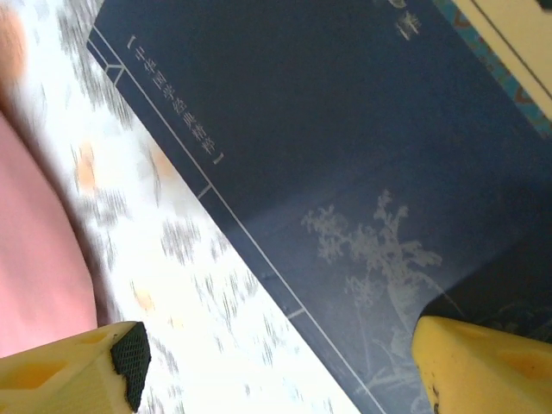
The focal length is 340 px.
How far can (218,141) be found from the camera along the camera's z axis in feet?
0.343

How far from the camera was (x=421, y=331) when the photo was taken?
0.093 m

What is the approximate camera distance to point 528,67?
0.231 feet

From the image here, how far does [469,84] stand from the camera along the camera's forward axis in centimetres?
7.5

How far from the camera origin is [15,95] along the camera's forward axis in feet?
0.504

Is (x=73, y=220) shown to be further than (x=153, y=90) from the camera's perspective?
Yes

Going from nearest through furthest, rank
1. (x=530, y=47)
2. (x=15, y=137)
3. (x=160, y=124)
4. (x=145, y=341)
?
(x=530, y=47) → (x=145, y=341) → (x=160, y=124) → (x=15, y=137)

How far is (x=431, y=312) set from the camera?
90mm

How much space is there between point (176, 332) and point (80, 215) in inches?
2.79

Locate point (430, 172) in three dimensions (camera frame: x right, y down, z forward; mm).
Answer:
(37, -8, 82)

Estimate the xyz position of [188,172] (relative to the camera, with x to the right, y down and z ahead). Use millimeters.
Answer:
(-30, -11, 113)

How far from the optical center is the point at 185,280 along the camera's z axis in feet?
0.455

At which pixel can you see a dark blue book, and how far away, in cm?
(328, 129), 8.9 cm

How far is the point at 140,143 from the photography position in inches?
5.05

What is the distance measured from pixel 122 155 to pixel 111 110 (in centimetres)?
1.8

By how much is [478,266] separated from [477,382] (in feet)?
0.089

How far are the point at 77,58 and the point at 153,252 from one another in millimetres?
83

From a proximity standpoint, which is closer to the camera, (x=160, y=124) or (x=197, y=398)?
(x=160, y=124)
